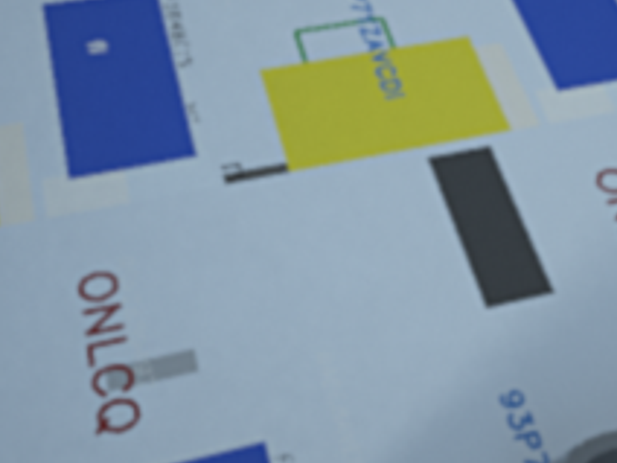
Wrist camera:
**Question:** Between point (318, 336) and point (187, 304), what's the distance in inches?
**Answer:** 2.4

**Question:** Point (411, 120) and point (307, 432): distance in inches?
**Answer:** 6.7

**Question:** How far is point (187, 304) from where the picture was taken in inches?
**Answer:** 14.2

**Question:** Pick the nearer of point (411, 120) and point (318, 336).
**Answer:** point (318, 336)

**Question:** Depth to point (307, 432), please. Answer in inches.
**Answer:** 13.3

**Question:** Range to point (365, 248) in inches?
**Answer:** 15.0

